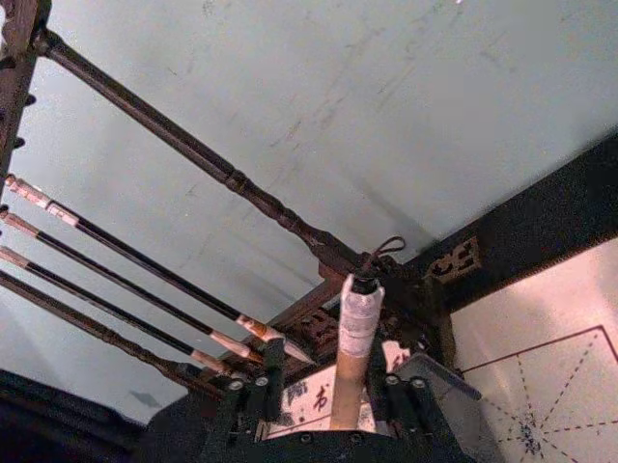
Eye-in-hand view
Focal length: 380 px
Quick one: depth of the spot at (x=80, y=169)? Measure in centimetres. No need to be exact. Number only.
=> 40
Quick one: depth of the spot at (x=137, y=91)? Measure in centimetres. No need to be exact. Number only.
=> 33
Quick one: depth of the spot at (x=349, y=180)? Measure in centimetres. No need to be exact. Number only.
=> 36
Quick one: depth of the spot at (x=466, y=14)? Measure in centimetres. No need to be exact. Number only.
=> 25
